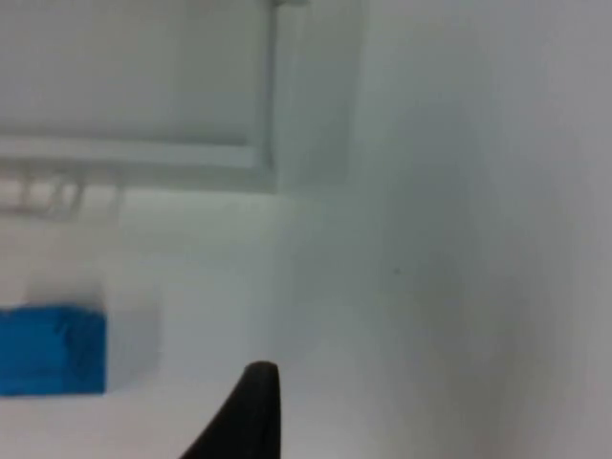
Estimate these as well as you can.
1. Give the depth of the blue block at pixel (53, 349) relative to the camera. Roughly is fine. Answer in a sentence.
I'd estimate 31 centimetres.
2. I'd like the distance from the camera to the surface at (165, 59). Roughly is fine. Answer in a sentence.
It's about 41 centimetres away.
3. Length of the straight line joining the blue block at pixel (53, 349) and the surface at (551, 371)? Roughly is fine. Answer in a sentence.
My estimate is 28 centimetres.
